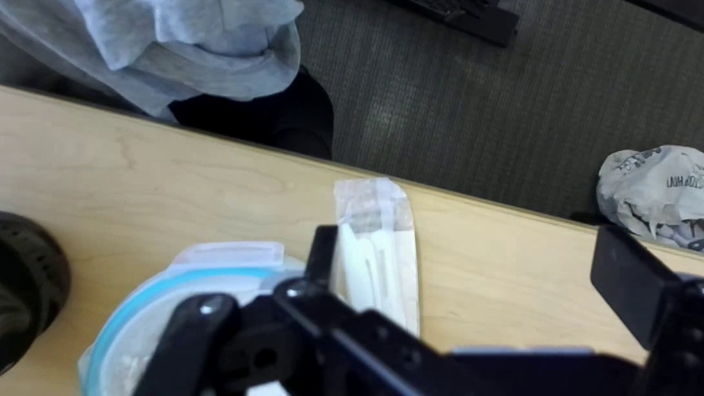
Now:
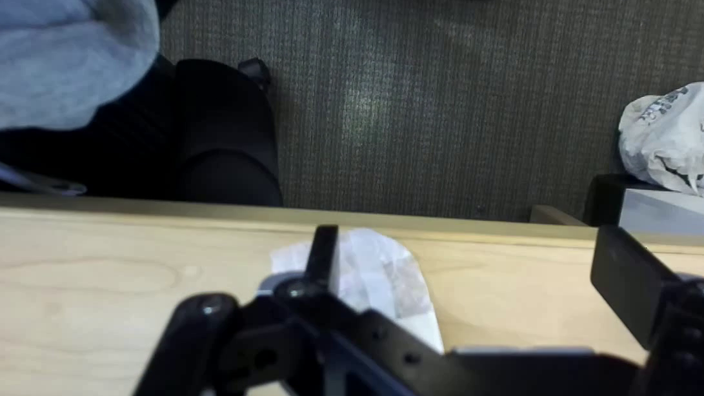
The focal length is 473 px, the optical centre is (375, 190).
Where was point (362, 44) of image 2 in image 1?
[391, 67]
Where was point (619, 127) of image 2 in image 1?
[599, 173]
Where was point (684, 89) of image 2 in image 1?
[658, 149]
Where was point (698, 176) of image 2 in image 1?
[658, 225]
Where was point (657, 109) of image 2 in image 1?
[633, 162]
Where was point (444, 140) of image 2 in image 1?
[447, 159]
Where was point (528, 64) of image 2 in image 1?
[529, 107]
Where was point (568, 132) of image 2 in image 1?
[555, 170]
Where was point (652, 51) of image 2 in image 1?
[636, 112]
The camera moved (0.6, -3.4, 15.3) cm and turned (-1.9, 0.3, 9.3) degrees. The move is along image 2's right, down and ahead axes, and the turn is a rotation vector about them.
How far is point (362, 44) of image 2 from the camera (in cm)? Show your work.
Match in image 1: (391, 67)
Lens distortion: small
Corrected for the turn = (391, 67) rotated by (1.9, -0.3, -9.3) degrees = (367, 49)
Disparity in x = 367 - 362 = 5 px, too small to triangulate
Depth by eye ≈ 89.4 cm
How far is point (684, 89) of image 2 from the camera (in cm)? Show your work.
Match in image 1: (658, 149)
Lens distortion: small
Corrected for the turn = (658, 149) rotated by (1.9, -0.3, -9.3) degrees = (644, 88)
Disparity in x = 644 - 684 = -40 px
Pixels from centre = 644 - 375 = 269 px
Depth = (focal length * move right - pixels from centre * move ahead) / disparity = (473 * 0.6 - 269 * 15.3) / (-40) = (283.8 - 4115.7) / (-40) = -3831.9 / (-40) = 95.8 cm
